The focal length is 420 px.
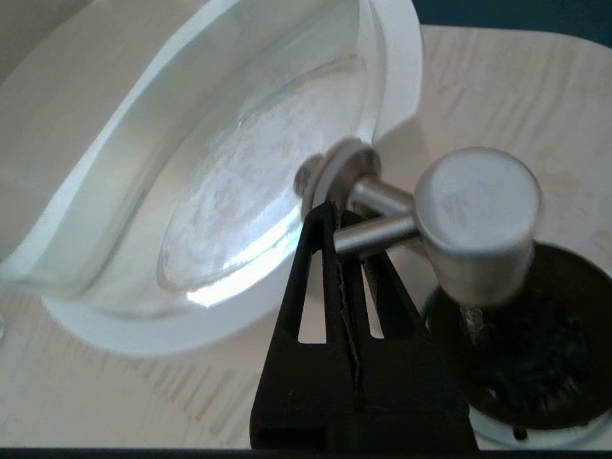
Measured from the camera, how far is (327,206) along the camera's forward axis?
121 mm

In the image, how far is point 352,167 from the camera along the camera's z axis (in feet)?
0.41

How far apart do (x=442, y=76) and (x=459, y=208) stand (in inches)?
15.08

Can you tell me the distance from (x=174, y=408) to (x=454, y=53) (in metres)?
0.46

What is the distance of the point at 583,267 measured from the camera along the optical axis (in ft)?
0.57

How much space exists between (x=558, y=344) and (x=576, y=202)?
8.12 inches

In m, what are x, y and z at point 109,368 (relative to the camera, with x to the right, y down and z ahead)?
(-0.223, 0.158, 0.462)

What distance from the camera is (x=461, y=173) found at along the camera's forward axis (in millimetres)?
88

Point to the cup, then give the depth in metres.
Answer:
[531,363], 0.176 metres

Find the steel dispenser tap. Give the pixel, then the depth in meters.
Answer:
[477, 217], 0.084 meters

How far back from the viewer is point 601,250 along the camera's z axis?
0.32 meters

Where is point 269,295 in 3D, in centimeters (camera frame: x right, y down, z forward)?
(-1.2, 2.2, 13.7)

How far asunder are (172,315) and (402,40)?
0.428ft

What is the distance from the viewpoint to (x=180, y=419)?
0.40m

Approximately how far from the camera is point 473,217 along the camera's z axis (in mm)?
84

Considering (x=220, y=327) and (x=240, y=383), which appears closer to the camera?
(x=220, y=327)

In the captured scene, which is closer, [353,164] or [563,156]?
[353,164]

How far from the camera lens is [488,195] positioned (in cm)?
8.5

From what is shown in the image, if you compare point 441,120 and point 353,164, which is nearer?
point 353,164

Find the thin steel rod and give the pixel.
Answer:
(375, 232)
